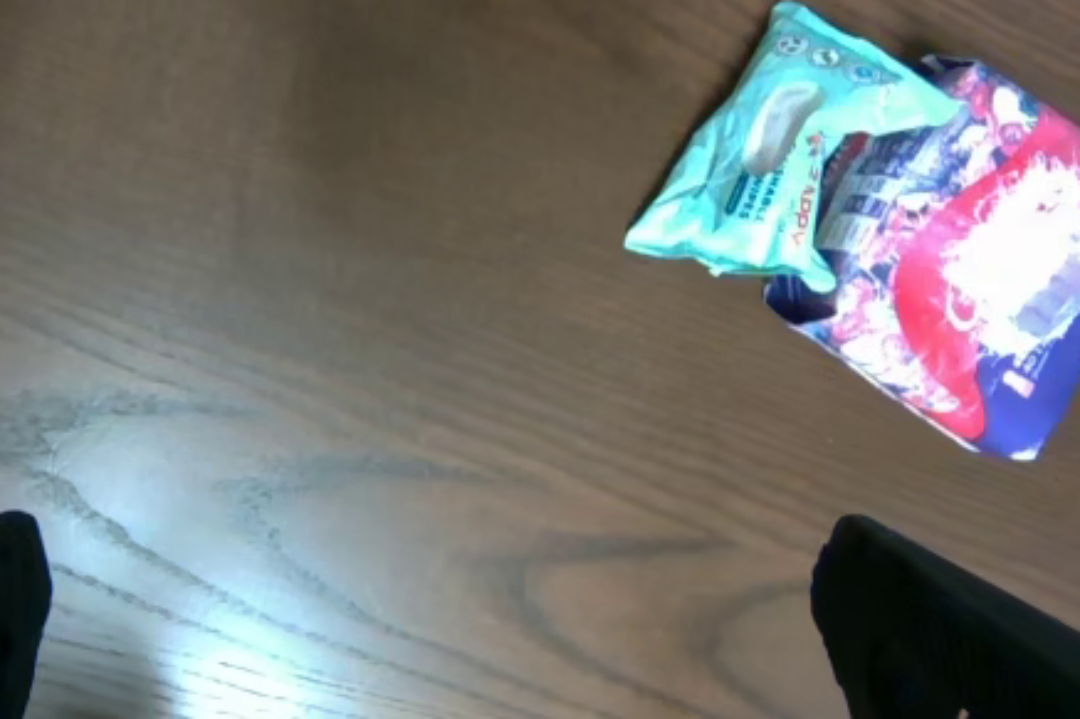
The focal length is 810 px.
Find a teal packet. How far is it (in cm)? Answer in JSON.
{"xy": [730, 216], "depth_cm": 31.5}
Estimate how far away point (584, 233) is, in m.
0.341
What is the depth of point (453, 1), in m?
0.328
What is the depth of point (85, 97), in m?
0.304
